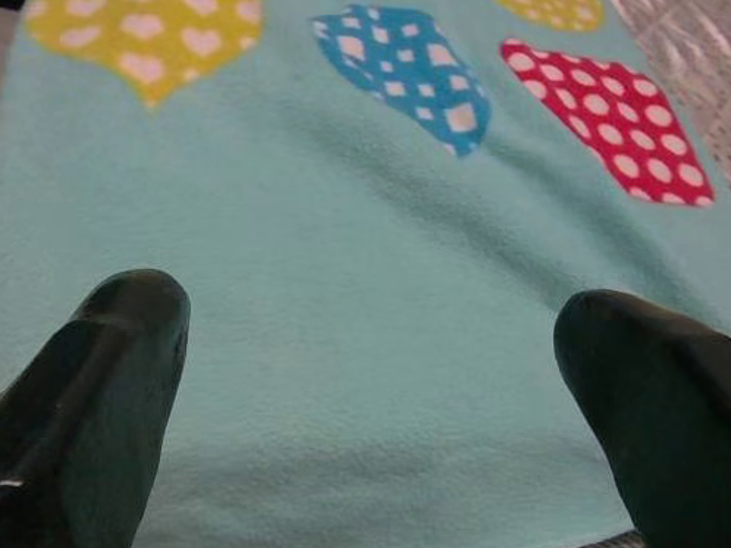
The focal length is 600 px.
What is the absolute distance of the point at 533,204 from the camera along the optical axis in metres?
0.340

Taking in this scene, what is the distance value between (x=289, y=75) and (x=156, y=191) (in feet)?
0.365

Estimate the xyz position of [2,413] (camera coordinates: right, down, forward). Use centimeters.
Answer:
(-3.7, 1.4, 6.0)

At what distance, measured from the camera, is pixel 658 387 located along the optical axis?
79mm

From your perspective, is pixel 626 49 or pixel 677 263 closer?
pixel 677 263

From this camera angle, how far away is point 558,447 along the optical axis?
0.863 ft

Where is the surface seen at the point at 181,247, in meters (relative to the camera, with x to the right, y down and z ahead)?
(-0.077, -0.011, 0.249)

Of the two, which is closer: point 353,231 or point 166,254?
point 166,254

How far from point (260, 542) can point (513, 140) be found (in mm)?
265

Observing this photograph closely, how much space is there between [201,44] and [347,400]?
206 millimetres

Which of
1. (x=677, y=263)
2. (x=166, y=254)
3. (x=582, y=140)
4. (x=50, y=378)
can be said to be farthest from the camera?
(x=582, y=140)

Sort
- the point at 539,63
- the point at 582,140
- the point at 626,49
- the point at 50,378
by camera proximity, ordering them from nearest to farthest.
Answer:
the point at 50,378 → the point at 582,140 → the point at 539,63 → the point at 626,49

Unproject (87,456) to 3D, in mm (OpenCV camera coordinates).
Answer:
(-29, 19, 62)

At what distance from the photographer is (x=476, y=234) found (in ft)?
1.017

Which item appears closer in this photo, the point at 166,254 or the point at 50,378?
the point at 50,378

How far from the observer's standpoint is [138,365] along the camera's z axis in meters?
0.075

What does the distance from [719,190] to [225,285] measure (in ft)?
1.203

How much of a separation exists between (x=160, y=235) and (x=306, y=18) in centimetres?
19.3

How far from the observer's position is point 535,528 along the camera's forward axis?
0.262 meters

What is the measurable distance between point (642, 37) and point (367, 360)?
47.6cm

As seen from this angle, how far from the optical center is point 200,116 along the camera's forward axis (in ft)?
0.954

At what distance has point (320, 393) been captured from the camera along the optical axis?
0.779ft

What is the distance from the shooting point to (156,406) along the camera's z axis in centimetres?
8.5
